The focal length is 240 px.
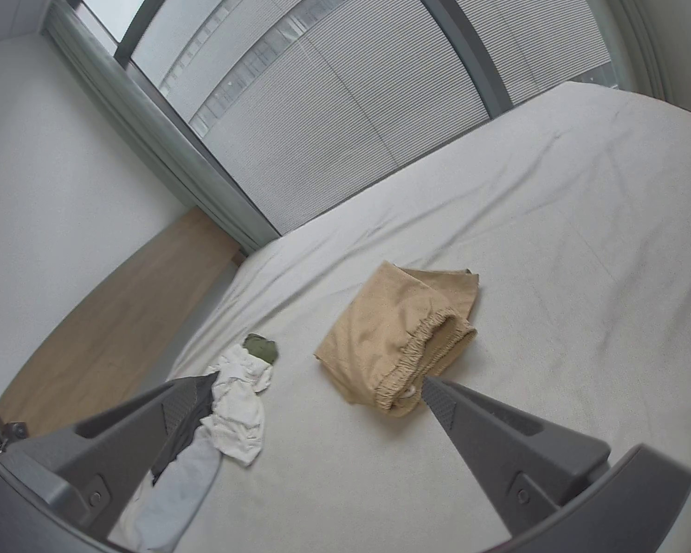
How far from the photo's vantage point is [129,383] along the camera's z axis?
0.67 meters

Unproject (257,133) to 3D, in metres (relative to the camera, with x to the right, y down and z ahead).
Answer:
(-0.456, -0.773, 1.114)

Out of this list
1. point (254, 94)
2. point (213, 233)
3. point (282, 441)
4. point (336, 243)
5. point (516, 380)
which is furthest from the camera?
point (213, 233)

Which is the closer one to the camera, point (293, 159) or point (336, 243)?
point (336, 243)

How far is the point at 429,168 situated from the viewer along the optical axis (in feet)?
2.76

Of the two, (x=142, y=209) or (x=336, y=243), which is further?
(x=142, y=209)

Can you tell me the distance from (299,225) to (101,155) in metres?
1.27

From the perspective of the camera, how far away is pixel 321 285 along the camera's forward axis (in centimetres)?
67.4

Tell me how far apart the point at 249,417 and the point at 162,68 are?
1782 millimetres

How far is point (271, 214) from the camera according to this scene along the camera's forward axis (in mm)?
1398

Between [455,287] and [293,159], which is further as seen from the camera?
[293,159]

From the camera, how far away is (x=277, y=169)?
1.23 m

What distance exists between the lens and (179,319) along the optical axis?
957 mm

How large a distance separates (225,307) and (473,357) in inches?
38.99

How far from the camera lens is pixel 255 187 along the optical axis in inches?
51.68

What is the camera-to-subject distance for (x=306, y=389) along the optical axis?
0.43 metres

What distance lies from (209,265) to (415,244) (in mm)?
1121

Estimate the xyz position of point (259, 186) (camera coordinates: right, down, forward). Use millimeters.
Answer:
(-500, -531, 1308)

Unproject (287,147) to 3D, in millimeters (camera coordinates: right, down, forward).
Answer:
(-294, -686, 1152)

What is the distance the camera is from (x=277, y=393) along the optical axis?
1.531 feet

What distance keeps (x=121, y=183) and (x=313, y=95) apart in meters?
1.15

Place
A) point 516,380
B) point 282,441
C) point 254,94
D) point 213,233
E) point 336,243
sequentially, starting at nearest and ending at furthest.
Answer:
point 516,380, point 282,441, point 336,243, point 254,94, point 213,233

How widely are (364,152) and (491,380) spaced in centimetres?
114.1
